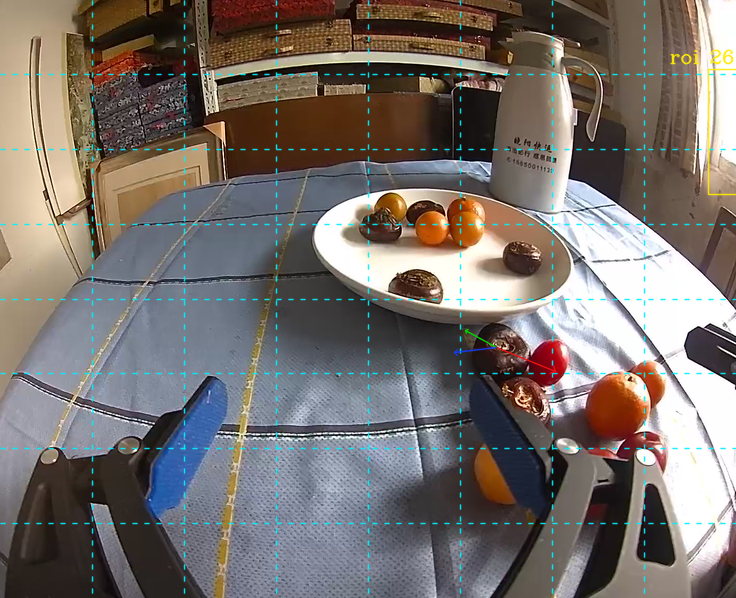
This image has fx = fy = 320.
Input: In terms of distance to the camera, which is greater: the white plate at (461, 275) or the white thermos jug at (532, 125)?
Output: Probably the white thermos jug.
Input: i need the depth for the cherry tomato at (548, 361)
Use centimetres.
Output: Its depth is about 18.2 centimetres.
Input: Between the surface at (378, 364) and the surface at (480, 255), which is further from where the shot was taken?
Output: the surface at (480, 255)
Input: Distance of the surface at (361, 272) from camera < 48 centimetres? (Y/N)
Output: Y
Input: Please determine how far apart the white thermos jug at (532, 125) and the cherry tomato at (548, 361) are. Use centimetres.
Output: Estimated: 38.1 centimetres.
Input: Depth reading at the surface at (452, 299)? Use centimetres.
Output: I'd estimate 25.9 centimetres.
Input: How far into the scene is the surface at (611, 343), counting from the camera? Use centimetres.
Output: Roughly 21.6 centimetres.
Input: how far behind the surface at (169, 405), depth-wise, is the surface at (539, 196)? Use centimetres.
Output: Depth difference is 25.5 centimetres.
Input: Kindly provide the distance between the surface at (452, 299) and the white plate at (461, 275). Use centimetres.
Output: Around 3.9 centimetres, point to point.
